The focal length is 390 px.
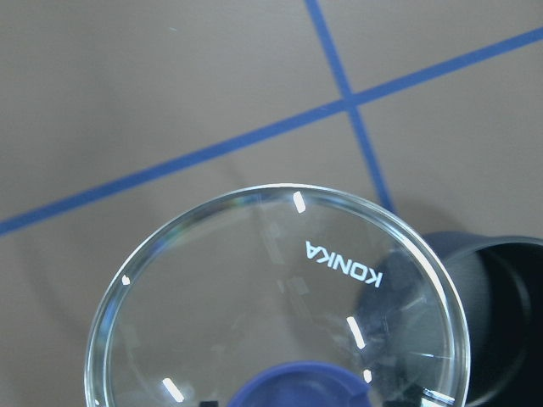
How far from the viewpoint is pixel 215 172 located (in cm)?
31.1

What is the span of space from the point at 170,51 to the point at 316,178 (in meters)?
0.15

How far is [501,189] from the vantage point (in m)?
0.34

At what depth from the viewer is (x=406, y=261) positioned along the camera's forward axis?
0.21 metres

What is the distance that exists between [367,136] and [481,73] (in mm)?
111

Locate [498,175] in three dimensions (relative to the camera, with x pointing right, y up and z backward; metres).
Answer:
(0.193, 0.026, -0.334)

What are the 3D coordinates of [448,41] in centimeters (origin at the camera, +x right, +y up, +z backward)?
(14.5, 13.4, -32.3)

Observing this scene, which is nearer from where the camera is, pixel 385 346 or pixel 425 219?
pixel 385 346

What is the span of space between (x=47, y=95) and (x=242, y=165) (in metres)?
0.15

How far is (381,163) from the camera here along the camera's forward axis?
32.3 centimetres

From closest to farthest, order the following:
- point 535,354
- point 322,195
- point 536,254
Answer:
point 322,195 < point 536,254 < point 535,354

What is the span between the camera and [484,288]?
13.17 inches

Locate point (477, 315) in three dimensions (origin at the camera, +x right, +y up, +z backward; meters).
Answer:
(0.176, -0.094, -0.336)

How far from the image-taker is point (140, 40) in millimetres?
300

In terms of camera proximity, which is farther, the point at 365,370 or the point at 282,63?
the point at 282,63

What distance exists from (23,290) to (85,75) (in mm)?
171

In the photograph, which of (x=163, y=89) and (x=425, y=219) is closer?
(x=163, y=89)

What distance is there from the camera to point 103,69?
299 millimetres

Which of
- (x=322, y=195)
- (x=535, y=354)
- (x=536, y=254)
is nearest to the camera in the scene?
(x=322, y=195)

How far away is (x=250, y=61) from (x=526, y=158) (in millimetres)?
247

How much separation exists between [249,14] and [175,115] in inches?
3.84

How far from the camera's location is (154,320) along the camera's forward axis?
20.2 cm

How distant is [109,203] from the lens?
30.5 centimetres
